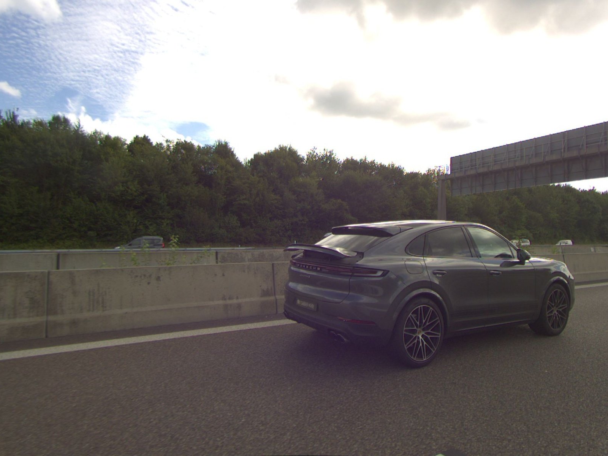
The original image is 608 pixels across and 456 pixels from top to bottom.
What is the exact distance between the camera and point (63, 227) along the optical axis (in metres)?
42.3

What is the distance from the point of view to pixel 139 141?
192ft

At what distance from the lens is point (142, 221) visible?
47421 mm

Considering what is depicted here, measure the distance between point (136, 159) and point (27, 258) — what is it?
45012mm

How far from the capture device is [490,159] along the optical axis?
35734 millimetres

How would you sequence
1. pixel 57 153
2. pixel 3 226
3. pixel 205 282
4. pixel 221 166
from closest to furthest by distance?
pixel 205 282
pixel 3 226
pixel 57 153
pixel 221 166

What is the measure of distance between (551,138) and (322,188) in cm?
4250

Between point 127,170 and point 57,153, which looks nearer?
point 57,153

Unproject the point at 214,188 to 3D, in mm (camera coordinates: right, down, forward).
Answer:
(-12521, -5353, 52533)

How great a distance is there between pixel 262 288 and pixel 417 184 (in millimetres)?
81065

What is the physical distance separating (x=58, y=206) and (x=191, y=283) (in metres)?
48.3

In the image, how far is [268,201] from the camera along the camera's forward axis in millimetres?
55781

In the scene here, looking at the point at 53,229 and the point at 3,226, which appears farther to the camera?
the point at 53,229

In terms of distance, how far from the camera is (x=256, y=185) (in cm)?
5575

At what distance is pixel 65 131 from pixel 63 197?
9660mm

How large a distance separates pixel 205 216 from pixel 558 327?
46280 millimetres

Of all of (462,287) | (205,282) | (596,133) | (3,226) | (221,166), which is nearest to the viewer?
(205,282)

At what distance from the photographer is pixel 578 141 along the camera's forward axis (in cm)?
2942

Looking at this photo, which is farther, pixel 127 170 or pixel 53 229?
pixel 127 170

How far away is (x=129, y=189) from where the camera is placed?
45559 millimetres

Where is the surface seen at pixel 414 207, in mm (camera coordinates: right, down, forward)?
(20774, -3685, 70623)

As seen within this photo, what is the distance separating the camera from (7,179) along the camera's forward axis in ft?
144

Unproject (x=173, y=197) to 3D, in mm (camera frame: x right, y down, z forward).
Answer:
(-17012, -3861, 48725)
